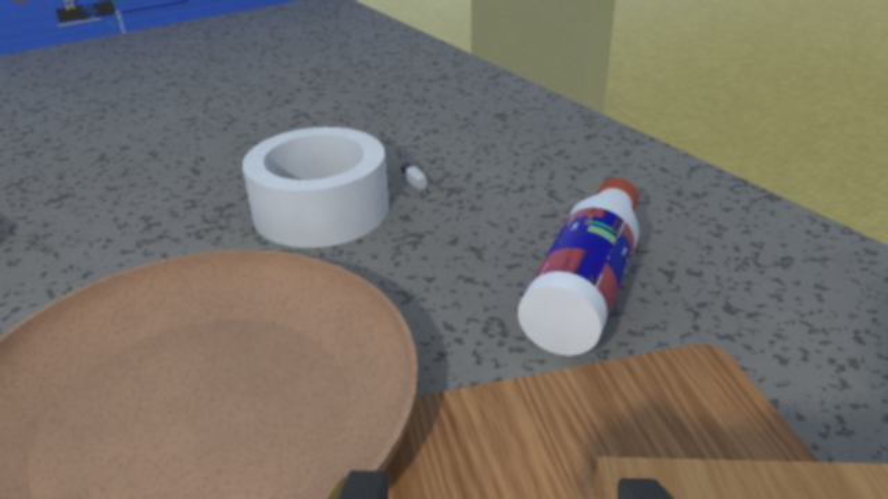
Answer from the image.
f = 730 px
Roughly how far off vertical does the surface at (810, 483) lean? 80°
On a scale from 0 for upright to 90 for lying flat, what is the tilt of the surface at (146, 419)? 90°
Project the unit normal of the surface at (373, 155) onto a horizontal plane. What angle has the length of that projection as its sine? 1°
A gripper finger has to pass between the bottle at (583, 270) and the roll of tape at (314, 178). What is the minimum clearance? 14.2 cm
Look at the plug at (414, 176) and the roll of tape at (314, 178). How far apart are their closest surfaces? 2.5 cm
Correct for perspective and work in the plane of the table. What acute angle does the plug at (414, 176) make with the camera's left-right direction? 62°
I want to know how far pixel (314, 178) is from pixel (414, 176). 8.3 cm
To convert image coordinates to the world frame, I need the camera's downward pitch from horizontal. 34°
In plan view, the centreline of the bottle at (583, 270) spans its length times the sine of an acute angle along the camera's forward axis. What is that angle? 66°
